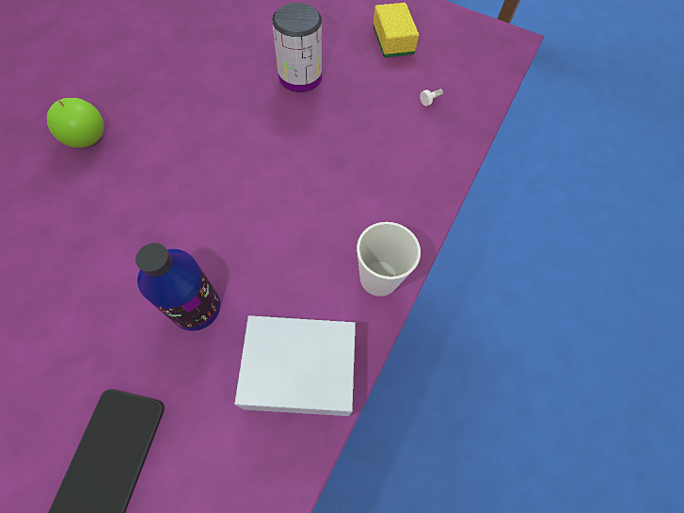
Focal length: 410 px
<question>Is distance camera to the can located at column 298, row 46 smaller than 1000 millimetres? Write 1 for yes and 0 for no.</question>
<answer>1</answer>
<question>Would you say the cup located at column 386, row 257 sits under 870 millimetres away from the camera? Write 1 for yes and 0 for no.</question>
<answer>1</answer>
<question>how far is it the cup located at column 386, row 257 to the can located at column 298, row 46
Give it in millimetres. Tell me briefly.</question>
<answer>Roughly 342 millimetres in a straight line.</answer>
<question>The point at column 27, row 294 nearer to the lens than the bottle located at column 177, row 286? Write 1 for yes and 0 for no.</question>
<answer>0</answer>
